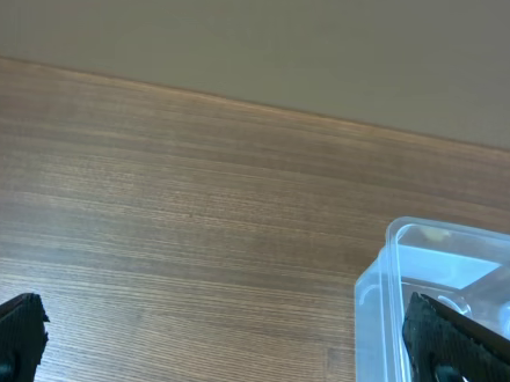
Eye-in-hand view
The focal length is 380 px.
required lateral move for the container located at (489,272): Right.
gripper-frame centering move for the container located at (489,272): 228 mm to the right; 142 mm down.
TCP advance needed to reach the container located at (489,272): 184 mm.
